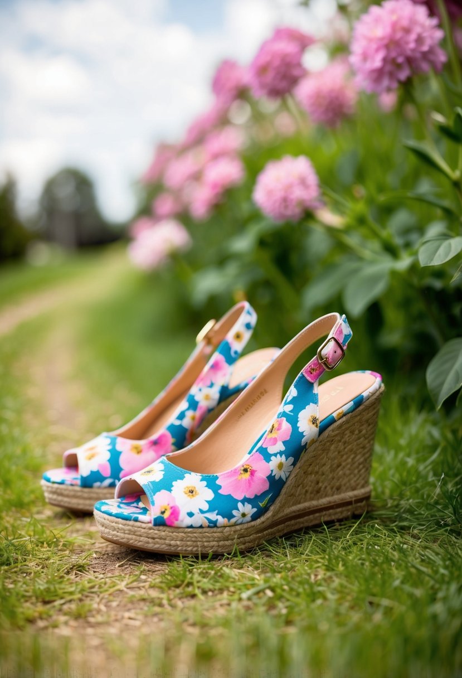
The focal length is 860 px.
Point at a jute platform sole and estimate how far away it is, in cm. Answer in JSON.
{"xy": [295, 504], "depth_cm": 64.1}
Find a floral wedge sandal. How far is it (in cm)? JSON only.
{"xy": [259, 460], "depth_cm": 62.2}
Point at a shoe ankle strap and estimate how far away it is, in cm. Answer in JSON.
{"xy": [226, 338], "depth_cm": 71.8}
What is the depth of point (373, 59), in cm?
73.6
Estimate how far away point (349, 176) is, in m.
0.977
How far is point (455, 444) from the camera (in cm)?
74.7
